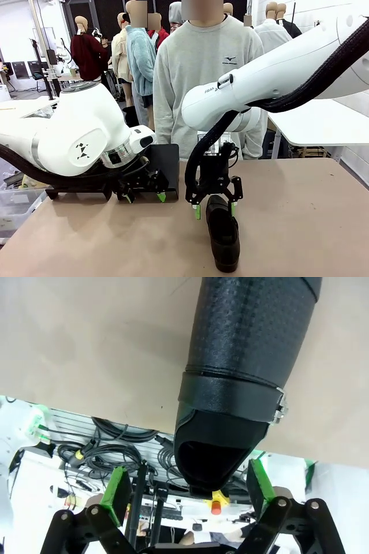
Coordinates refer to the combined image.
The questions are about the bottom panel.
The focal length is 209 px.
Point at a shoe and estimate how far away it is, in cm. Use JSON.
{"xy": [245, 358], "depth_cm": 10.7}
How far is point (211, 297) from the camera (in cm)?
10.7
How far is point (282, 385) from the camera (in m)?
0.123
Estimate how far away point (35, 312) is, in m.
0.158
